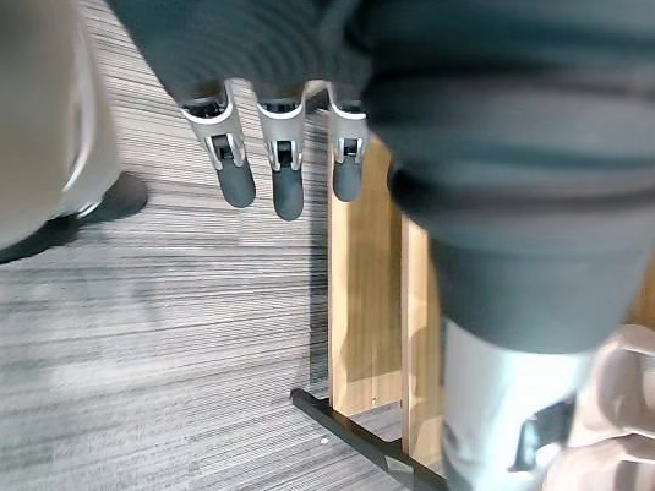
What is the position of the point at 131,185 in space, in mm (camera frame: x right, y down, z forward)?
(-264, -81, 489)

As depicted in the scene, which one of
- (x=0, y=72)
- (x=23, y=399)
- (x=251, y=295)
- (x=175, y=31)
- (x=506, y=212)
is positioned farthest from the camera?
(x=251, y=295)

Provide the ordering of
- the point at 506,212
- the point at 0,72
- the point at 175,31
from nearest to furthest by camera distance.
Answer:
the point at 506,212 < the point at 175,31 < the point at 0,72

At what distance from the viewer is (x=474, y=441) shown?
0.07 metres

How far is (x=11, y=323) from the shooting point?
435mm

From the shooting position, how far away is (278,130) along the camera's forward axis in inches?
5.44

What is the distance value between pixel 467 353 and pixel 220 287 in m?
0.56

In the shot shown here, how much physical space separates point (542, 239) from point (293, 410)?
690 millimetres

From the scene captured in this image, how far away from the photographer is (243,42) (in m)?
0.07

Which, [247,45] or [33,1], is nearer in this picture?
[247,45]

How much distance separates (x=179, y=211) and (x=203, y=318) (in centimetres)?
17.1

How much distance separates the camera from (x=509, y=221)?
4.8cm

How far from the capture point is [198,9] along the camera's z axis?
62mm

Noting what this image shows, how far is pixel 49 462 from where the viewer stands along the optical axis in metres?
0.45

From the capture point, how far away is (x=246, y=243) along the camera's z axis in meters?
0.61

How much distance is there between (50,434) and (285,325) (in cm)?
36.1

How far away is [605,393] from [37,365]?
0.60 meters

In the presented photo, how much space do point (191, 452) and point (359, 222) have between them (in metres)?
0.45

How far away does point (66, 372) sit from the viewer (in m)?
0.47

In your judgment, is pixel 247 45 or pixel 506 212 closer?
pixel 506 212

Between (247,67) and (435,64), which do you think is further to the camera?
(247,67)

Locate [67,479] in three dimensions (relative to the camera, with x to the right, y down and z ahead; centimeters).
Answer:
(-34.3, 30.9, 46.2)

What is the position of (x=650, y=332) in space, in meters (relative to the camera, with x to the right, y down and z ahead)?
(0.294, 0.080, 0.345)
